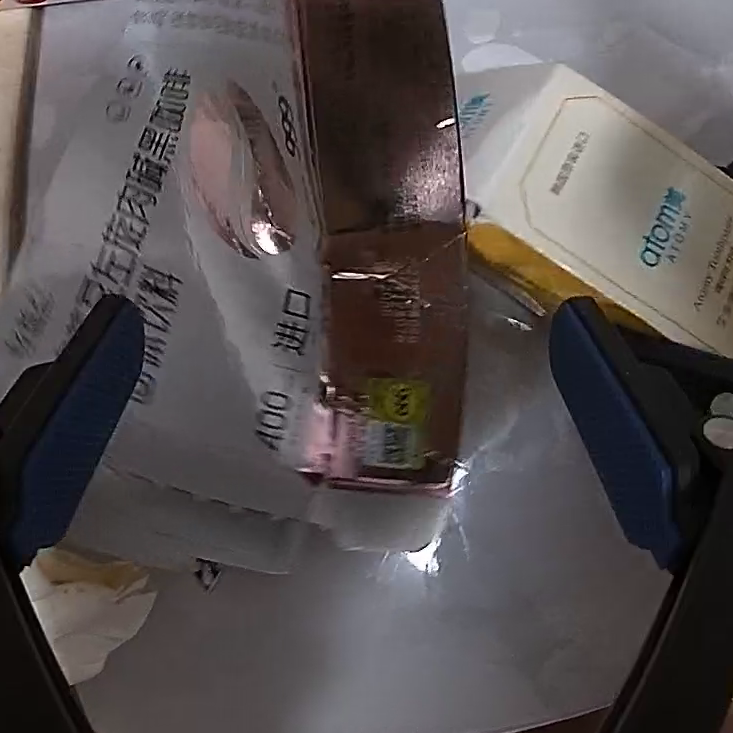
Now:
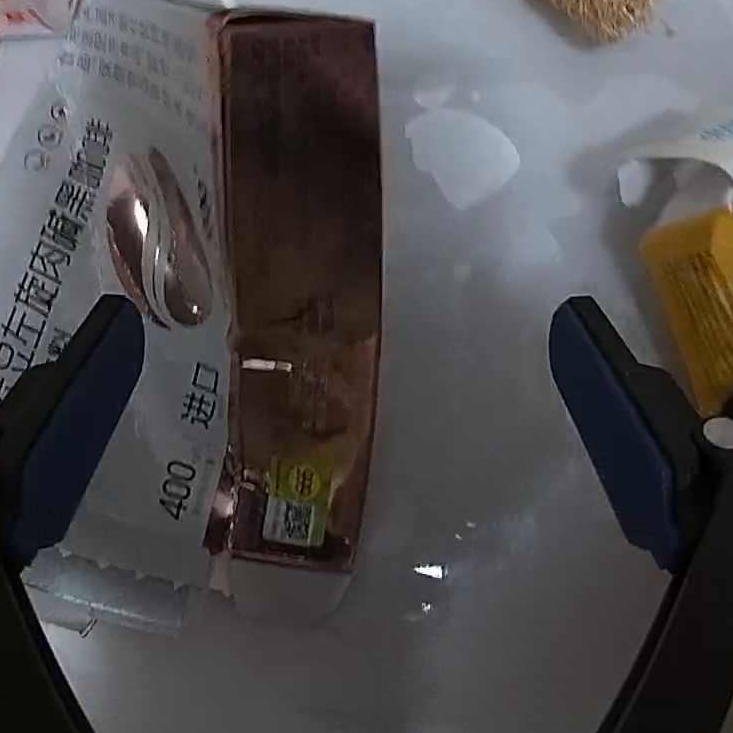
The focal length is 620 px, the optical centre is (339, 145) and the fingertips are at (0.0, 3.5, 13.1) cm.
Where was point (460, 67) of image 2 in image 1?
[500, 8]
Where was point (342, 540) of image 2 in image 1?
[440, 461]
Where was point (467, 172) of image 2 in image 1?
[518, 95]
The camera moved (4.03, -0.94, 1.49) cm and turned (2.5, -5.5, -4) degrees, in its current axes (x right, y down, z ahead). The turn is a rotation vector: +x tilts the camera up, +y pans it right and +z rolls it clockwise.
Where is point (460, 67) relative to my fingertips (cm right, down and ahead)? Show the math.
In image 1: (500, 8)
Lens distortion: small
With the camera's turn undone = (500, 8) rotated by (-2.5, 5.5, 4) degrees = (572, 46)
Disparity in x = 572 − 460 = 112 px
Pixels from centre = 572 − 339 = 233 px
Depth = (focal length × move right − pixels from centre × move ahead) ÷ disparity = (620 × 4.03 − 233 × 1.49) ÷ 112 = (2498.6 − 347.17) ÷ 112 = 2151.43 ÷ 112 = 19.2 cm
Right of the camera = (x − centre x) × depth ÷ focal length = (460 − 339) × 19.2 ÷ 620 = 3.7 cm
Down from the camera = (y − centre y) × depth ÷ focal length = (67 − 145) × 19.2 ÷ 620 = -2.4 cm
Offset = (right, down, depth) − fingertips = (3.7, -2.4, 19.2) − (0.0, 3.5, 13.1) = (3.7, -5.9, 6.1) cm
Would the fingertips close on that exact spot? no
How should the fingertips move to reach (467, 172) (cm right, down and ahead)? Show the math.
In image 1: (518, 95)
Lens distortion: small
With the camera's turn undone = (518, 95) rotated by (-2.5, 5.5, 4) degrees = (586, 136)
Disparity in x = 586 − 467 = 119 px
Pixels from centre = 586 − 339 = 247 px
Depth = (focal length × move right − pixels from centre × move ahead) ÷ disparity = (620 × 4.03 − 247 × 1.49) ÷ 119 = (2498.6 − 368.03) ÷ 119 = 2130.57 ÷ 119 = 17.9 cm
Right of the camera = (x − centre x) × depth ÷ focal length = (467 − 339) × 17.9 ÷ 620 = 3.7 cm
Down from the camera = (y − centre y) × depth ÷ focal length = (172 − 145) × 17.9 ÷ 620 = 0.8 cm
Offset = (right, down, depth) − fingertips = (3.7, 0.8, 17.9) − (0.0, 3.5, 13.1) = (3.7, -2.7, 4.8) cm
Would the fingertips close on that exact spot? no
